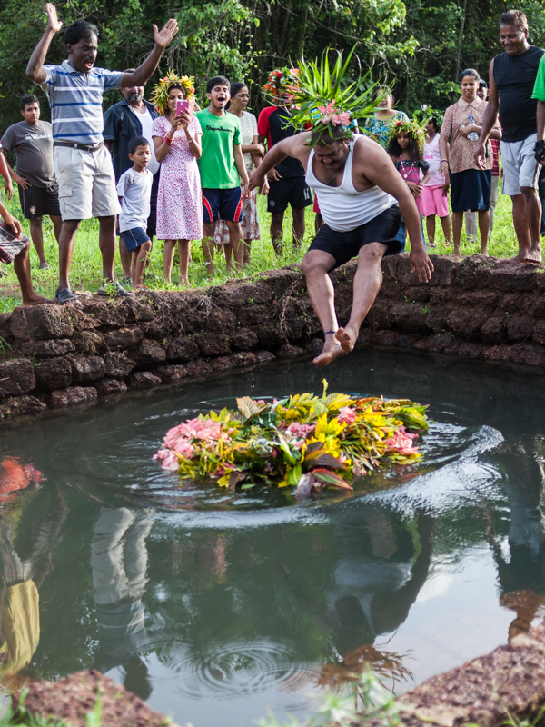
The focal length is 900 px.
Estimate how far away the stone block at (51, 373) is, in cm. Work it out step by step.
Edge pixels: (34, 373), (71, 373)
Physical size ≈ 29.6 cm
Apparent size = 71 − 34 = 37 px
Distance = focal length × physical size ÷ apparent size = 900 × 29.6 ÷ 37 = 720.0 cm
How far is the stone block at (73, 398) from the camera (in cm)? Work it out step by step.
Edge pixels: (48, 401), (97, 391)
Physical size ≈ 40.1 cm
Apparent size = √((97 − 48)² + (401 − 391)²) = 50 px
Distance = focal length × physical size ÷ apparent size = 900 × 40.1 ÷ 50 = 721.8 cm
